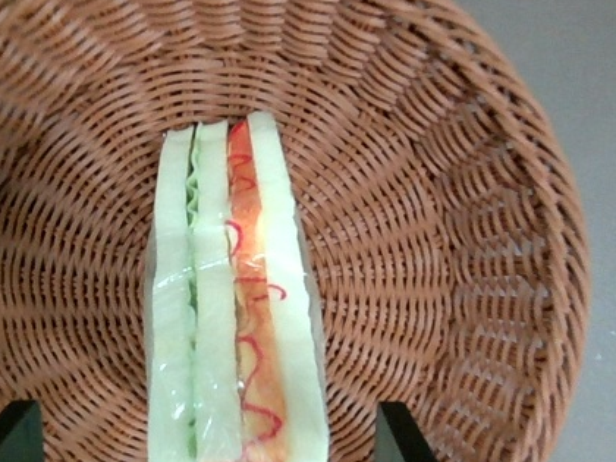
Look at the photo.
Q1. Range to the sandwich seen at (x=231, y=342) in centimeters?
A1. 16.9

Q2. Let me check the distance from the sandwich seen at (x=231, y=342) to the spot at pixel (x=264, y=53). (Unit: centimeters)
A2. 13.9

Q3. Distance of the spot at pixel (x=363, y=324) from the lens in centimeters?
A3. 26.3

